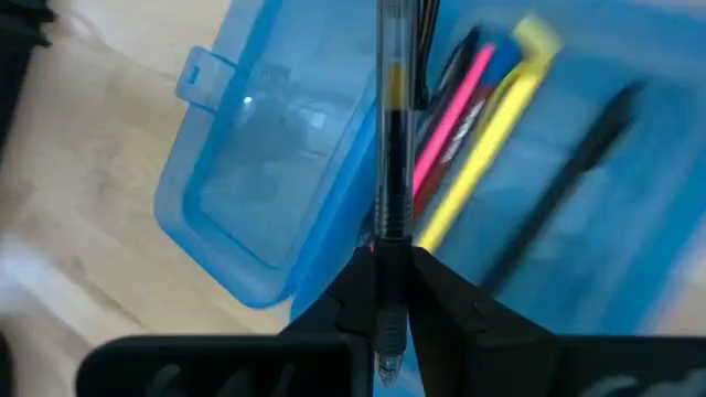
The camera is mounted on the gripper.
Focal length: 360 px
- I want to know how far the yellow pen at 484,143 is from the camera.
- ~0.182 metres.
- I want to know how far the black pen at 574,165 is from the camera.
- ~0.175 metres.
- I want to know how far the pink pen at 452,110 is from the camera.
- ~0.190 metres.
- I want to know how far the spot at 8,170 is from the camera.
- ~0.338 metres.
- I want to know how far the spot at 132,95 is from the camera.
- ~0.288 metres.
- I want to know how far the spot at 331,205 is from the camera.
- ~0.210 metres.
